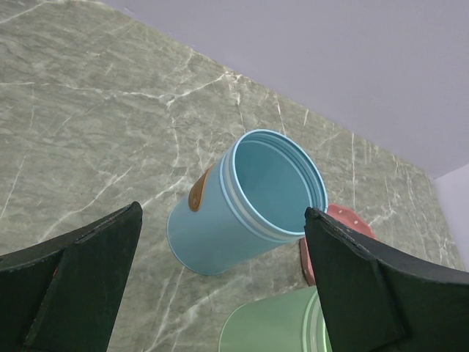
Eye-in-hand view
Input: Would you say the pink dotted plate at 342,214 is less than 0.21 metres from the gripper's fingertips? Return a boolean.
Output: false
Input: Check whether the end effector's approach axis comes within 0.03 metres of the blue container at 245,208. Return a boolean.
Output: false
Input: Would you need to slide right to line up with the green cup at 283,323? Return a boolean.
Output: true
Input: Please estimate how far the blue container at 245,208 lies ahead of the gripper tips along its pointing axis. Give it in metres.
Output: about 0.044 metres
